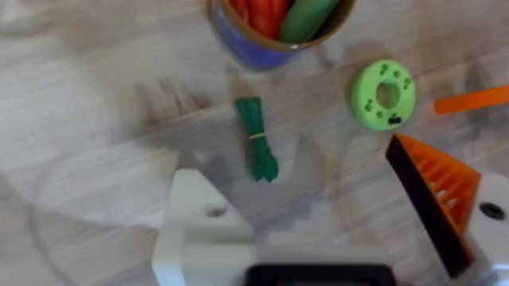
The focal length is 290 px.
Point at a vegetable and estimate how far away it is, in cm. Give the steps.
Location: (256, 148)
Opposite edges: (247, 98), (267, 181)
Size in pixels = √((267 - 247)² + (181 - 98)²) = 85 px
True size ≈ 10.5 cm
Depth = focal length × true size / size in pixels = 290 × 10.5 / 85 = 35.8 cm
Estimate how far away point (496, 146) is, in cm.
45.7
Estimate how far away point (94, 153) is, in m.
0.312
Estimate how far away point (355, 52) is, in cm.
40.3
